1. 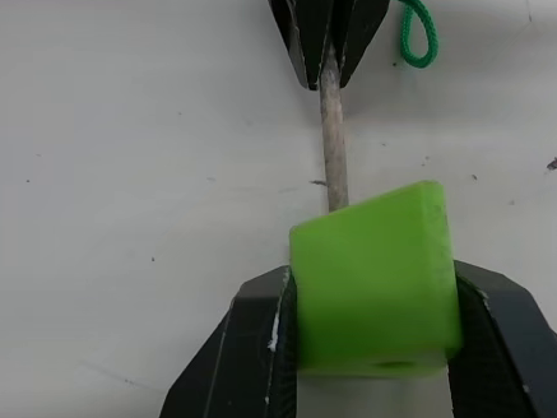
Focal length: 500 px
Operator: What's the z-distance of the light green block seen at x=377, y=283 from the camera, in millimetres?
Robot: 79
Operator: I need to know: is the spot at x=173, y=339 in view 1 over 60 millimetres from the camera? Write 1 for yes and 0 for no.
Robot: 1
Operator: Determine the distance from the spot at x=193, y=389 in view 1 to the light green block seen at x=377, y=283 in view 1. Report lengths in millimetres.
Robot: 33
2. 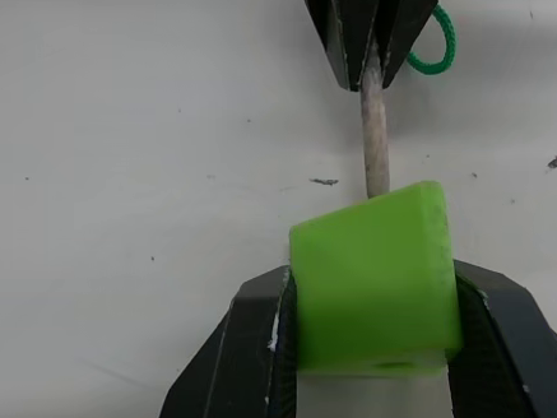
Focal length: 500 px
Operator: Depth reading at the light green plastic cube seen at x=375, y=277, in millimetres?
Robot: 80
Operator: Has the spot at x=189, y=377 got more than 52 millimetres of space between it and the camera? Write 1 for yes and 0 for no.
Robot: 1
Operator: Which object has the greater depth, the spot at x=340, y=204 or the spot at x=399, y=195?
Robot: spot at x=340, y=204
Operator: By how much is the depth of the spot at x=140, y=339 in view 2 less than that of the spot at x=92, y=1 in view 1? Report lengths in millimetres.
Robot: 29
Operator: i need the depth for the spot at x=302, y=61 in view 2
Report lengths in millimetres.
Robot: 124
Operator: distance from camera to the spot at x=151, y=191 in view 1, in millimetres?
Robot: 110
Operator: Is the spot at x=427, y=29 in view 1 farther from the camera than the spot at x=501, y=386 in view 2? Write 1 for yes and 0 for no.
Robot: 1
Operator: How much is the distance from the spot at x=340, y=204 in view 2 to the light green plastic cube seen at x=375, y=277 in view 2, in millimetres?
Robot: 33
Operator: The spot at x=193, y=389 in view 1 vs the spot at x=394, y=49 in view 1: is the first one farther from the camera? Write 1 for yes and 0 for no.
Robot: 0
